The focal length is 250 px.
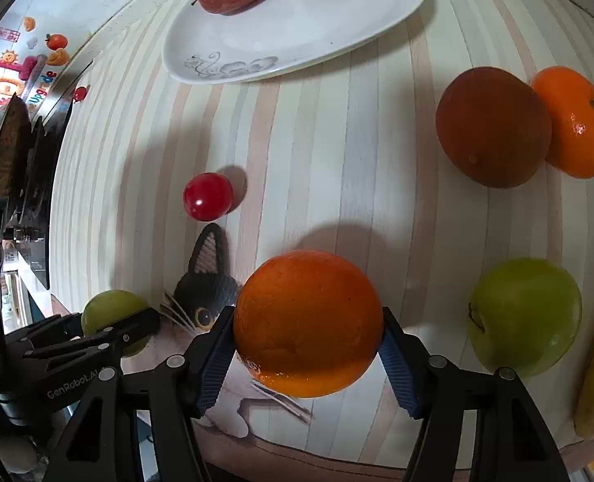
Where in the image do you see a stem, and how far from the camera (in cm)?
(477, 318), 8.2 cm

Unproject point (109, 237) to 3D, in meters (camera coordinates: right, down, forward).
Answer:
(-0.185, -0.004, 0.201)

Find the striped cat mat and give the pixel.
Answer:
[328,164]

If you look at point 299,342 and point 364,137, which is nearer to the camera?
point 299,342

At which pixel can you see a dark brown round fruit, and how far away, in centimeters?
[492,127], 6.6 centimeters

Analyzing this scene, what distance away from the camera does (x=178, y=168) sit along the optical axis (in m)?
0.16

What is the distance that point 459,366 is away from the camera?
102 mm

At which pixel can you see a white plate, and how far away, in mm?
(307, 36), 127 mm

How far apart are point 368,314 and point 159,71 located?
0.890 ft

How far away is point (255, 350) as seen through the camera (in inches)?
3.54

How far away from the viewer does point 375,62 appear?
0.12 metres

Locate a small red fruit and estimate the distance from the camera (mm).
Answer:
(207, 196), 132 mm

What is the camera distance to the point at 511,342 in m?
0.06

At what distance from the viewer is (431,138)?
0.355 feet

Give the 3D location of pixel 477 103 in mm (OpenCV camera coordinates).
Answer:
(66, -52, 66)

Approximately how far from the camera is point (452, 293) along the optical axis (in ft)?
0.35

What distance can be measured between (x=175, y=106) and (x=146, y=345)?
204 millimetres

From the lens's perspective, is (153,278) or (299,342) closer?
(299,342)

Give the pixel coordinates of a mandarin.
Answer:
(578,122)

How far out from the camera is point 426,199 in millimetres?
110

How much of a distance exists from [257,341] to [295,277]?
2.8cm

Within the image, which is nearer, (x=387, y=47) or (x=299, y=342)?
(x=299, y=342)

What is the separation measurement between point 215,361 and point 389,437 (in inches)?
4.73
